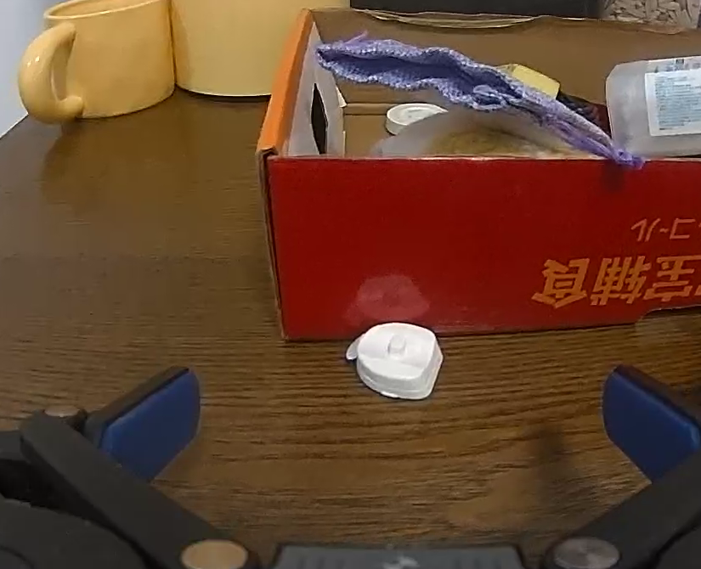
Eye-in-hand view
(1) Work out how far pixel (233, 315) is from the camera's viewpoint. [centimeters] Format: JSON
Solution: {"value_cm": 23.5}
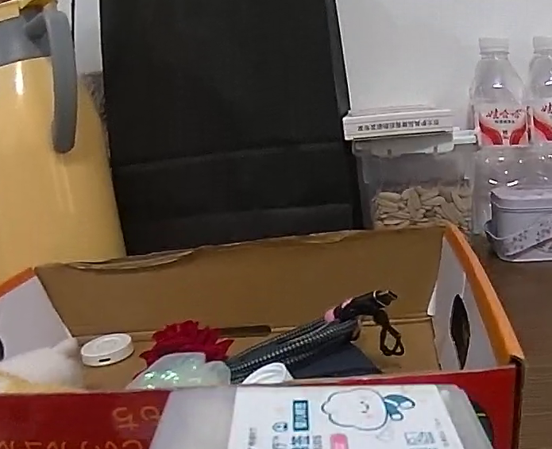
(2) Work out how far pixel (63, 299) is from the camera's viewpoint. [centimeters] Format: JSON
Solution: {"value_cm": 45.0}
